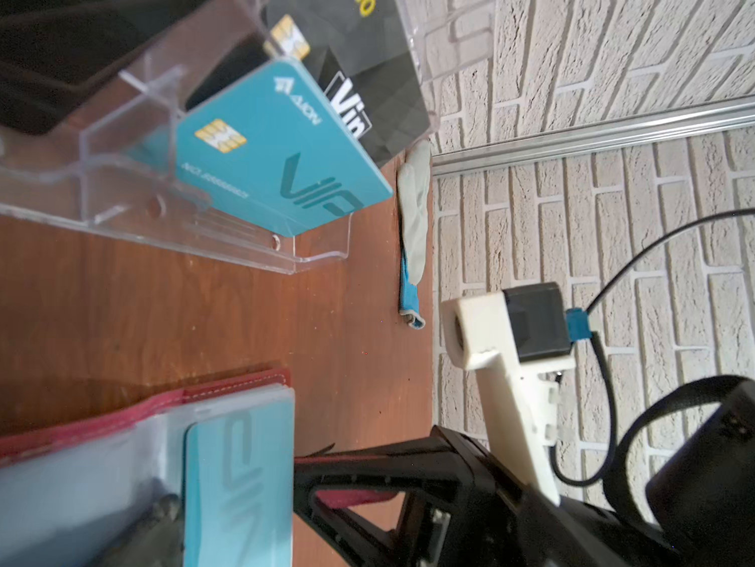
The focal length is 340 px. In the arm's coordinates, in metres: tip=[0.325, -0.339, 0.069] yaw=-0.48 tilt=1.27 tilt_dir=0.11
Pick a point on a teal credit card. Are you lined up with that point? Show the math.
Teal credit card: at (239, 451)
Where the gripper would land if it went straight down: (218, 488)
Offset right in the picture ≈ 0.009 m
Offset up in the picture ≈ 0.008 m
Picture right, in the arm's axes = (cos(yaw), sin(yaw)) = (cos(-0.48), sin(-0.48)) = (0.887, -0.462)
Picture up, in the arm's axes = (-sin(yaw), cos(yaw)) = (0.462, 0.887)
Move = offset right × picture right + offset up × picture up = 0.009 × (0.887, -0.462) + 0.008 × (0.462, 0.887) = (0.012, 0.003) m
Goal = tip + move = (0.325, -0.339) + (0.012, 0.003) = (0.337, -0.336) m
Length of the move = √(0.012² + 0.003²) = 0.012 m
Lined up (within 0.02 m)? 0.012 < 0.02, so yes
